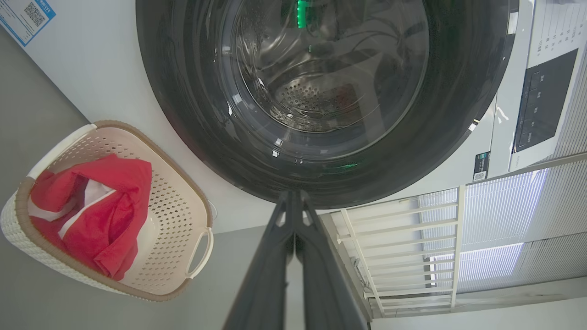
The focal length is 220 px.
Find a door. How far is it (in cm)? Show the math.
Location: (183, 114)
Opposite edges: (159, 104), (489, 104)
Apparent size = 489 - 159 = 330 px
Actual size ≈ 49.2 cm
Distance from the camera = focal length × actual size / apparent size = 220 × 49.2 / 330 = 32.8 cm
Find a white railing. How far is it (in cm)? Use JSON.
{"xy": [412, 238], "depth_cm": 194.8}
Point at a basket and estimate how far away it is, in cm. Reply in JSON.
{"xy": [197, 201], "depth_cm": 51.4}
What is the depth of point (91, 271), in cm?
28.7
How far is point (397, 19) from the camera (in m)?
0.301
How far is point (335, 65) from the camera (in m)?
0.367
